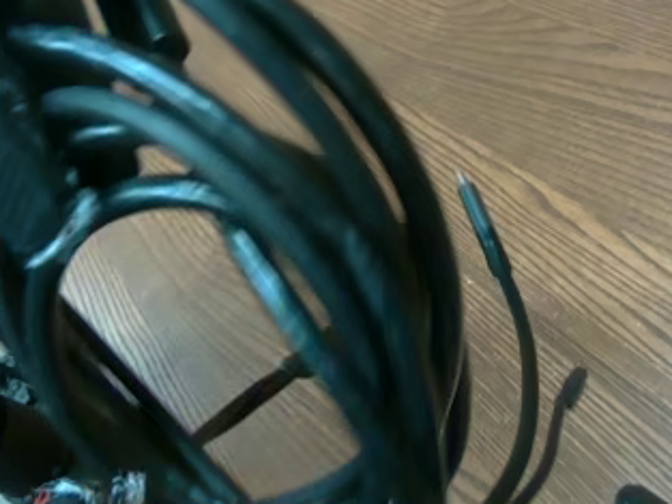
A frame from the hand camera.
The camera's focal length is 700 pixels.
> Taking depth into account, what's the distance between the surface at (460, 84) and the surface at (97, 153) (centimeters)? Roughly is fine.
Roughly 50 cm in a straight line.
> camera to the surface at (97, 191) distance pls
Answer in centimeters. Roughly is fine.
9 cm from the camera.
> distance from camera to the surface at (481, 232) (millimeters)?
I'd say 454 mm.
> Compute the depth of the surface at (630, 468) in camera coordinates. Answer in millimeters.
Looks like 347 mm.
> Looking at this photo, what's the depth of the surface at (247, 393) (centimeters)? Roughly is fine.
48 cm from the camera.
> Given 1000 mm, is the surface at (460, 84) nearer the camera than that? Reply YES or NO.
YES
